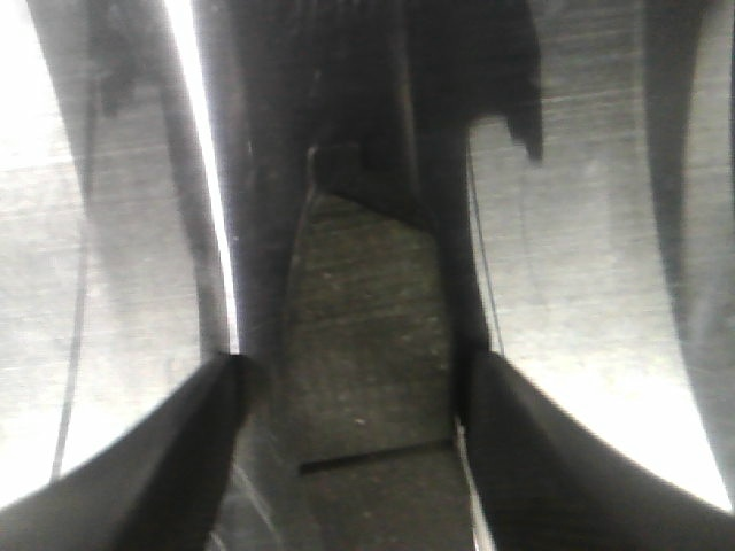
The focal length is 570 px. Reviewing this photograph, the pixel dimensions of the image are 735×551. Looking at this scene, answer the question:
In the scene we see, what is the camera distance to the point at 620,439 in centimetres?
12.8

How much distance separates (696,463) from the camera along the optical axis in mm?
130

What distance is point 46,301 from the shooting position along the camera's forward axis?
0.120 meters

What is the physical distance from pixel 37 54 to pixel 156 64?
0.022 metres

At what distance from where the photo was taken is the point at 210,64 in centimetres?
10.8

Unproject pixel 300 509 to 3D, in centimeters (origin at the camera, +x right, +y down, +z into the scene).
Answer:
(-1.2, 5.8, 12.7)

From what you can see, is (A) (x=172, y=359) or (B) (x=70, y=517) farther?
(A) (x=172, y=359)

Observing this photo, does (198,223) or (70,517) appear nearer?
(70,517)

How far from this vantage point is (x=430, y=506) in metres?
0.116

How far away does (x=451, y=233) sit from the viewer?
0.116 metres

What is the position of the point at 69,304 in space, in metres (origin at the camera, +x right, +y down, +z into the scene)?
(-0.060, 0.012, 0.120)

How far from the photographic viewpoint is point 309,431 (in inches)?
4.47

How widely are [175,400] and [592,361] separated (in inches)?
3.44

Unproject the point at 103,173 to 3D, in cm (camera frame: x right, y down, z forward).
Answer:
(-5.0, -1.5, 11.4)

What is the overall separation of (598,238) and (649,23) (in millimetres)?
43

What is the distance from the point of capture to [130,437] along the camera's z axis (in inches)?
3.29

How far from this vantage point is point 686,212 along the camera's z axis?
120mm

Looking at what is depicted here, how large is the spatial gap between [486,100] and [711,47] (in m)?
0.045

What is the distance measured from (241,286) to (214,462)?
3.5cm

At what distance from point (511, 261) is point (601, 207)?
0.022 metres

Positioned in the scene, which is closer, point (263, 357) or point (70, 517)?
point (70, 517)
